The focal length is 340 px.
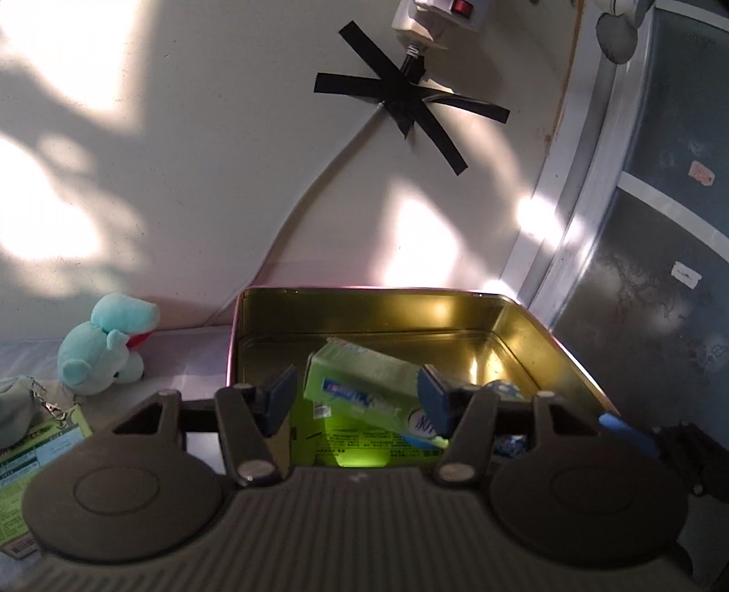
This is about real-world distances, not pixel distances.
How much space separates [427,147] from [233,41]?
21.8cm

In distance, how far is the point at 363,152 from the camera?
305 mm

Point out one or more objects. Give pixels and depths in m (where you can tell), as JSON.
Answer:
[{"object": "grey-green pouch", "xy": [11, 410]}, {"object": "teal plush toy", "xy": [105, 350], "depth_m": 0.213}, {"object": "tin", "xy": [377, 313], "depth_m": 0.354}, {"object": "green box", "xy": [27, 460]}]

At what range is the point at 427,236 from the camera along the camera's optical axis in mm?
398

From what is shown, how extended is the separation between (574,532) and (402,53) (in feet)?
1.119

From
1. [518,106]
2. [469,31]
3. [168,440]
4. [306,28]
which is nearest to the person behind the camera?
[168,440]

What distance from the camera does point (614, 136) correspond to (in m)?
0.299

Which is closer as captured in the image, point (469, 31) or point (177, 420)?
point (177, 420)

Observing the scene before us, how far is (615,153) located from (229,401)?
466 millimetres

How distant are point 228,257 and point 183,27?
0.218m

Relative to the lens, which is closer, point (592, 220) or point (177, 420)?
point (177, 420)

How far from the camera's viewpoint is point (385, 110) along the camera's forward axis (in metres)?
0.287

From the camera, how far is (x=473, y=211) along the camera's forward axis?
0.407 meters

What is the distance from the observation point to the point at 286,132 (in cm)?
26.6

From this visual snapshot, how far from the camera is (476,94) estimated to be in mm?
311

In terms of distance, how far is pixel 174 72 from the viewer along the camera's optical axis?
0.644 feet

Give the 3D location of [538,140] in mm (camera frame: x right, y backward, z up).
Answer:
(248, -380, 207)

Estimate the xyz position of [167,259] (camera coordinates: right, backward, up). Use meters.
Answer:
(-0.177, -0.284, 0.030)
